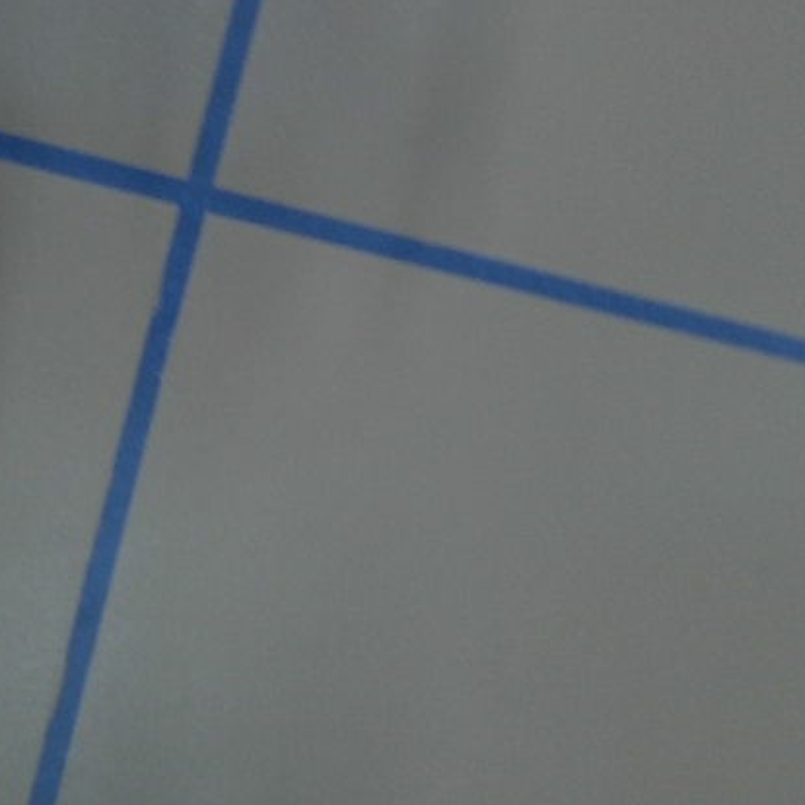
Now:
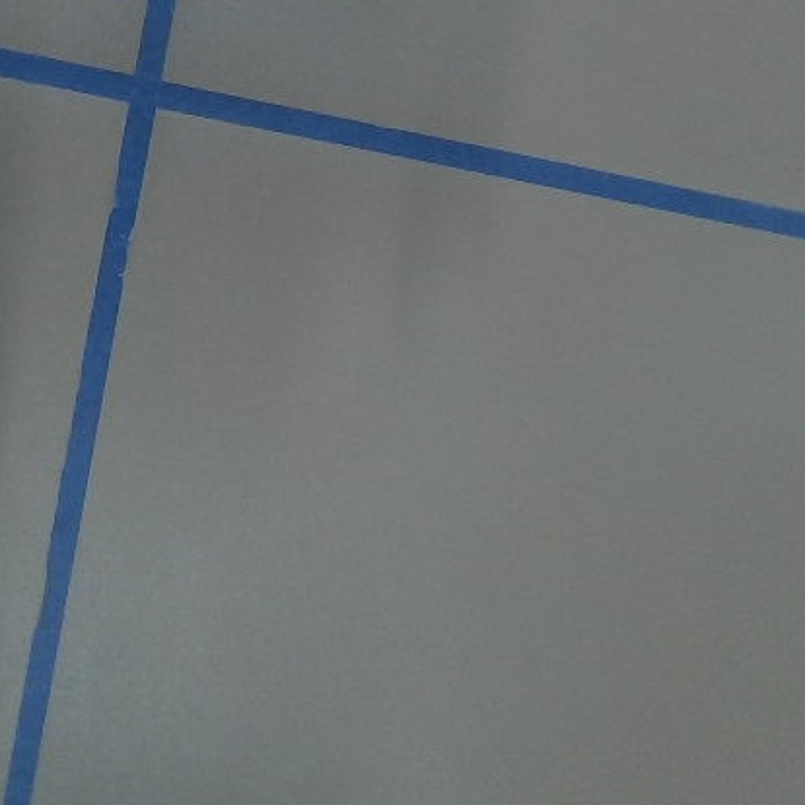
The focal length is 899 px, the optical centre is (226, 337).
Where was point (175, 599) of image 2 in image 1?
[162, 627]
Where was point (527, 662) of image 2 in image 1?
[521, 689]
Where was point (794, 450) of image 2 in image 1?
[797, 475]
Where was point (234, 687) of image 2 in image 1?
[221, 716]
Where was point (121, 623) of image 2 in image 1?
[105, 651]
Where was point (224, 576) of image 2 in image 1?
[212, 603]
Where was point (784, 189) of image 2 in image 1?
[796, 208]
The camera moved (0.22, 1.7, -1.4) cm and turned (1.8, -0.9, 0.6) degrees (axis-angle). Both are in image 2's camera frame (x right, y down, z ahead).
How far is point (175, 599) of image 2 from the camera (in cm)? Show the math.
Match in image 1: (162, 627)
Lens distortion: small
Corrected for the turn = (162, 627) rotated by (-1.8, 0.9, -0.6) degrees = (179, 659)
Shift in y = 659 - 599 = 60 px
Pixels from centre = 659 - 337 = 322 px
Depth = (focal length * move down - pixels from centre * move ahead) / shift = (899 * 1.7 - 322 * (-1.4)) / 60 = (1528.3 - (-450.8)) / 60 = 1979.1 / 60 = 33.0 cm
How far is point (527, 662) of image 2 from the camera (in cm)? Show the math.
Match in image 1: (521, 689)
Lens distortion: small
Corrected for the turn = (521, 689) rotated by (-1.8, 0.9, -0.6) degrees = (545, 721)
Shift in y = 721 - 662 = 59 px
Pixels from centre = 721 - 337 = 384 px
Depth = (focal length * move down - pixels from centre * move ahead) / shift = (899 * 1.7 - 384 * (-1.4)) / 59 = (1528.3 - (-537.6)) / 59 = 2065.9 / 59 = 35.0 cm
